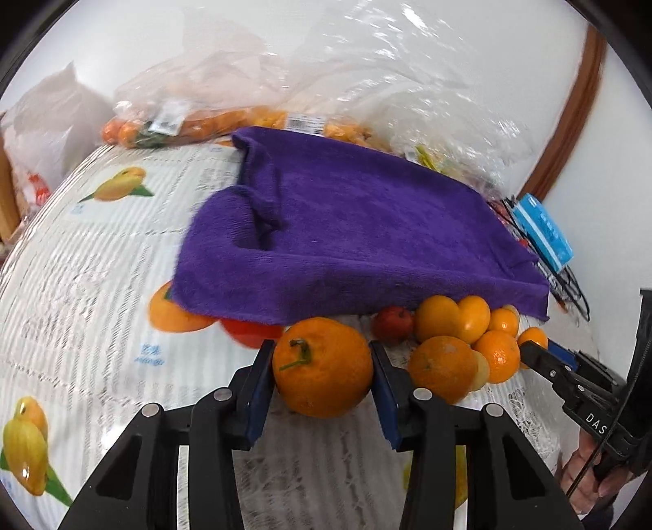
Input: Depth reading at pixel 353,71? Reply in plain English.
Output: Roughly 21.2 centimeters.
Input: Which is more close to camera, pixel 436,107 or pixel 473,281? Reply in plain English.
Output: Pretty sure it's pixel 473,281.
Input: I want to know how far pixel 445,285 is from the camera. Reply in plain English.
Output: About 15.1 centimeters.
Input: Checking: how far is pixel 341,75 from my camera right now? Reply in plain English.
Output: Roughly 22.0 centimeters.
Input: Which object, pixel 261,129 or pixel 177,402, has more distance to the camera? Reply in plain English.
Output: Pixel 261,129 is deeper.
